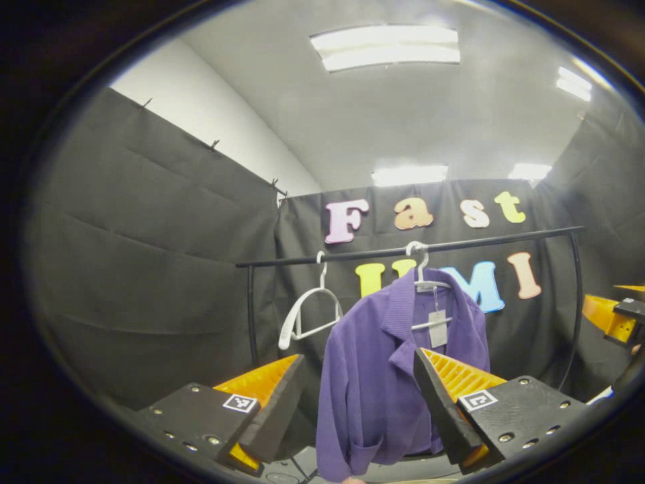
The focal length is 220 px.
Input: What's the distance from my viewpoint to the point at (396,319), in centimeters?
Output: 31.5 centimeters
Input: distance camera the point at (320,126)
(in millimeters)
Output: 2156 millimeters
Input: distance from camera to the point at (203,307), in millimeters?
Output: 848 millimeters
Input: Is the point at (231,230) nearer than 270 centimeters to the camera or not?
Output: yes
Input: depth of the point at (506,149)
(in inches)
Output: 66.2 inches
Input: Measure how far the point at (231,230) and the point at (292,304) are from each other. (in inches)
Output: 23.0 inches
